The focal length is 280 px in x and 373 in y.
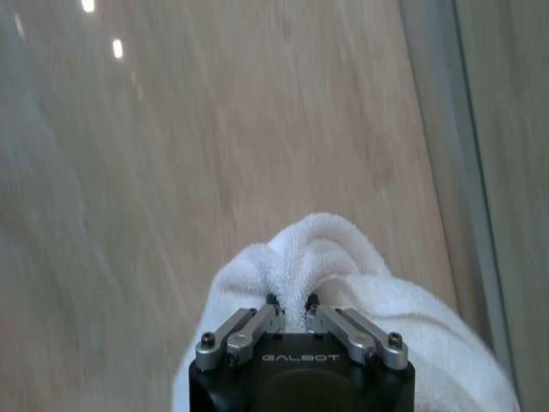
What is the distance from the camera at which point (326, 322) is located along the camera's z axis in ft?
0.562
